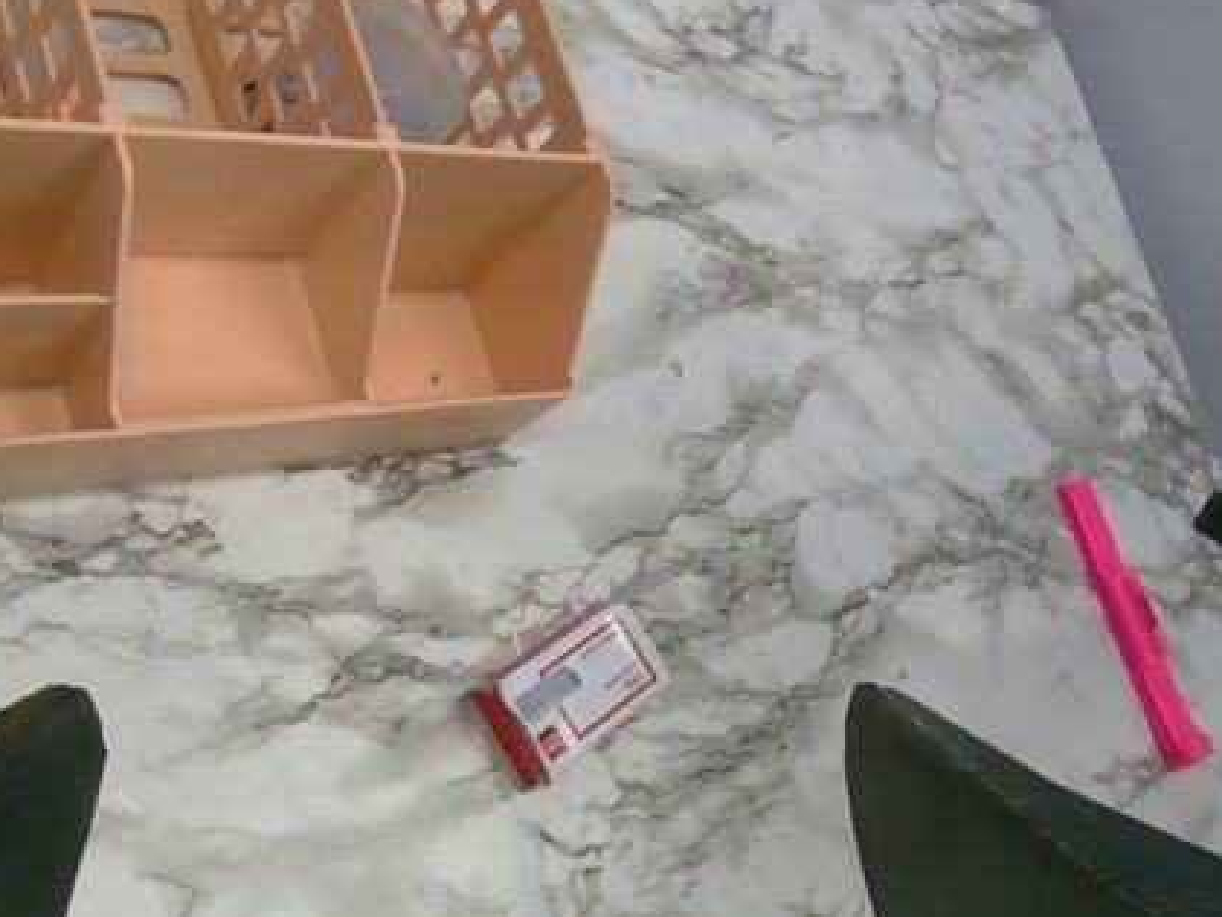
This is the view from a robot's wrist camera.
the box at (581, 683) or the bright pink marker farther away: the bright pink marker
